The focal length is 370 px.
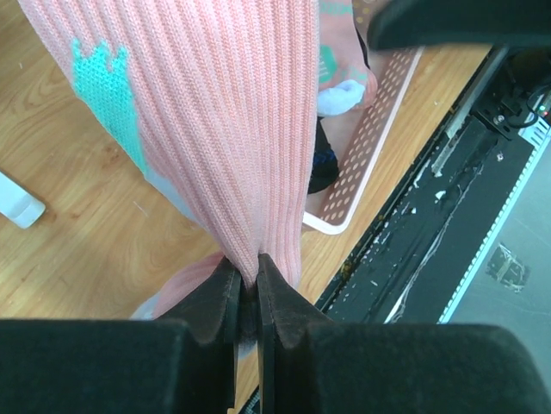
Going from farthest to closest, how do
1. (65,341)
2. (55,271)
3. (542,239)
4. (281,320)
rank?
(542,239)
(55,271)
(281,320)
(65,341)

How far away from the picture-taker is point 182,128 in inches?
3.64

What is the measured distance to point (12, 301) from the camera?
0.338m

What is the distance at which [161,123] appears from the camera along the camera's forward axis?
0.092 metres

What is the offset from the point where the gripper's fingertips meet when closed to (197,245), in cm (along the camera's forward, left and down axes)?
(24.4, 7.4, 2.1)

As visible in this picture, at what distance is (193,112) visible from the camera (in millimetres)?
92

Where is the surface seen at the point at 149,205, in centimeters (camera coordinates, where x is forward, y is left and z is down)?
(38.7, 13.4, -0.1)

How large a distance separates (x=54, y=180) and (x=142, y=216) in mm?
96

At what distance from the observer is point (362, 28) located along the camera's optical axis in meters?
0.465

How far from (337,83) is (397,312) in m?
0.265

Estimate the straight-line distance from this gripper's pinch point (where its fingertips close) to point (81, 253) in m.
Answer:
0.283

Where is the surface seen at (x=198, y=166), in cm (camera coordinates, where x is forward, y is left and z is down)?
(9.7, 2.0, -1.0)

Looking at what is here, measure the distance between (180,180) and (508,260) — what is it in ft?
1.665

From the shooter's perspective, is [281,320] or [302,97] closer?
[281,320]

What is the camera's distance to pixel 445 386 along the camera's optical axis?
0.031 m

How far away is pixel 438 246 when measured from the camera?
0.464m

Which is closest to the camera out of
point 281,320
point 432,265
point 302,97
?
point 281,320

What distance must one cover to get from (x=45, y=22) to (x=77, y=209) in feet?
1.065

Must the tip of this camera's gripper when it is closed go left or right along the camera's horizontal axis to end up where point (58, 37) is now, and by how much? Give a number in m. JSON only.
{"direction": "left", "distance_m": 0.041}

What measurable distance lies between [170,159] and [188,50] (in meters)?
0.027

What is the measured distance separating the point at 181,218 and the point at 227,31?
1.039ft

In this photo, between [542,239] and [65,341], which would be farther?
[542,239]

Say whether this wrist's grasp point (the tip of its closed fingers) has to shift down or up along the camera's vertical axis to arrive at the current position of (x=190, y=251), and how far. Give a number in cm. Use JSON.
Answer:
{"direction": "down", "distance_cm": 2.7}

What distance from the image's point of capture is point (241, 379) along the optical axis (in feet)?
1.247

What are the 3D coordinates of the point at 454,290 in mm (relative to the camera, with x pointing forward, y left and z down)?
(457, -214, 100)

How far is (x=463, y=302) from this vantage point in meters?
0.458

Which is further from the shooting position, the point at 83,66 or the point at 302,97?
the point at 302,97
